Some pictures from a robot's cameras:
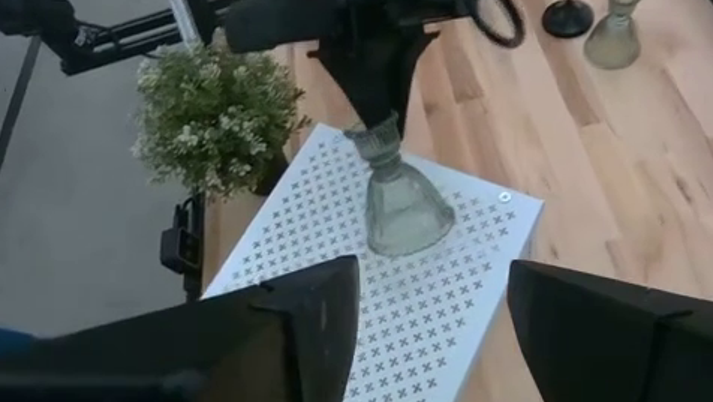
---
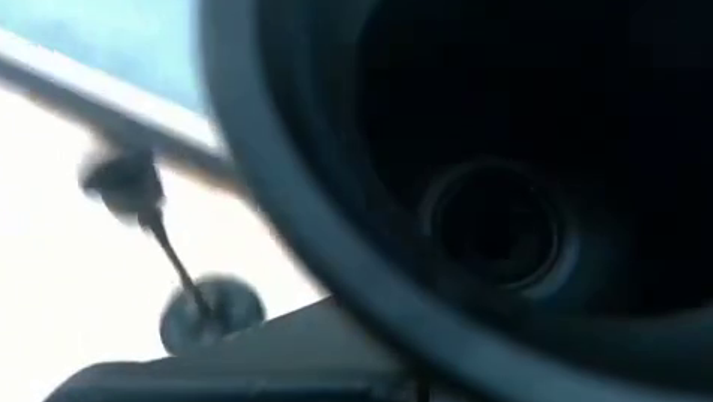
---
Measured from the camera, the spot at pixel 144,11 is 1876 millimeters away.
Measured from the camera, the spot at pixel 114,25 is 1829 millimeters away.
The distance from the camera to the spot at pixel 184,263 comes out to 355 millimeters.
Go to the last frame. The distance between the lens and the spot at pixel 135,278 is 349 millimeters.
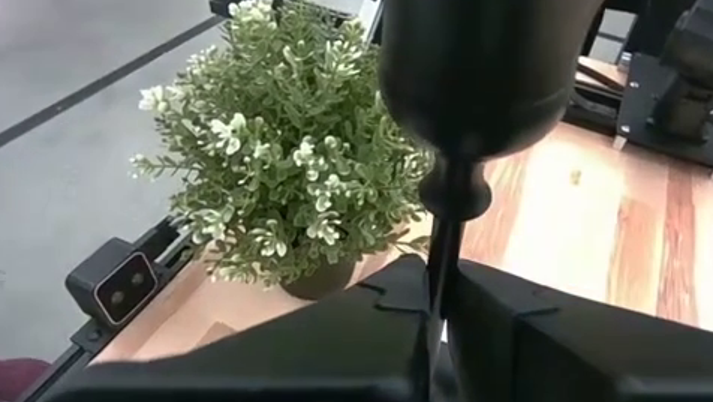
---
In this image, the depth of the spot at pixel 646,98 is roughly 563 millimeters.
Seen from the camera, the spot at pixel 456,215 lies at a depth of 88 millimeters.
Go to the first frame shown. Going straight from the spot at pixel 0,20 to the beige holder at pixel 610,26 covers 842 millimeters.
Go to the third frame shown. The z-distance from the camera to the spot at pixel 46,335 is 1288 millimeters.
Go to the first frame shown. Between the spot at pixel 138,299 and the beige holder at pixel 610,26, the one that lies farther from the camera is the spot at pixel 138,299.
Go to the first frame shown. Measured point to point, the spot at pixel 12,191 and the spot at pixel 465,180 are 2247 millimeters apart.
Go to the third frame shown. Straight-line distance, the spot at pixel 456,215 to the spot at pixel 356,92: 179 millimeters.
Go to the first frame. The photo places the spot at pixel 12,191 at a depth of 2082 millimeters.
